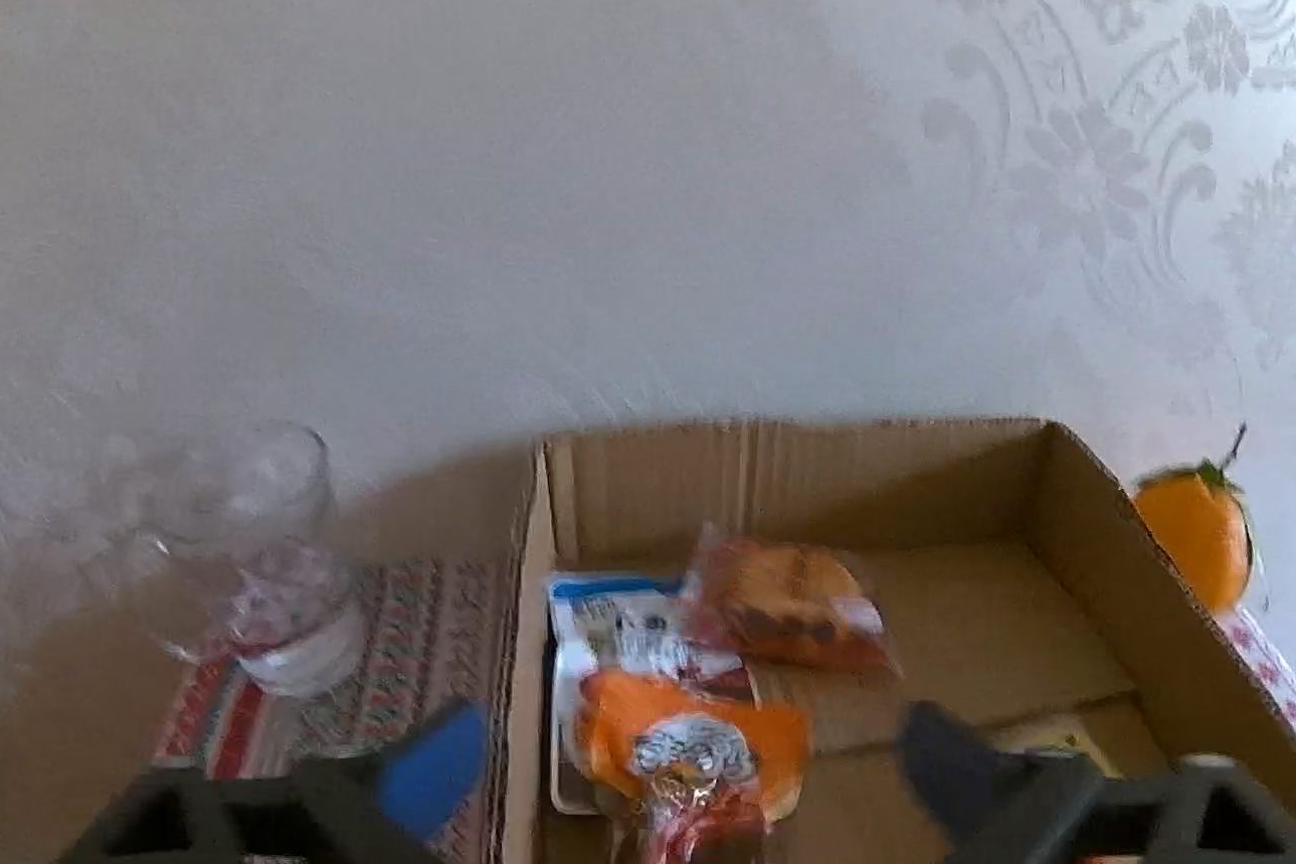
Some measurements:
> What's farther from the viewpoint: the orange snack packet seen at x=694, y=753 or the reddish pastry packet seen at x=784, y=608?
reddish pastry packet
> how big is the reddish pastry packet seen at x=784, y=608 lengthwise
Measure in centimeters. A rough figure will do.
8
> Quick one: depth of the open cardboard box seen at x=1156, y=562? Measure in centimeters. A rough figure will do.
26
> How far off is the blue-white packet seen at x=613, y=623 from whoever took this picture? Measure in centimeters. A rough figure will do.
29
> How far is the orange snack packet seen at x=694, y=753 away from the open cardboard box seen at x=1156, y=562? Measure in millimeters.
200
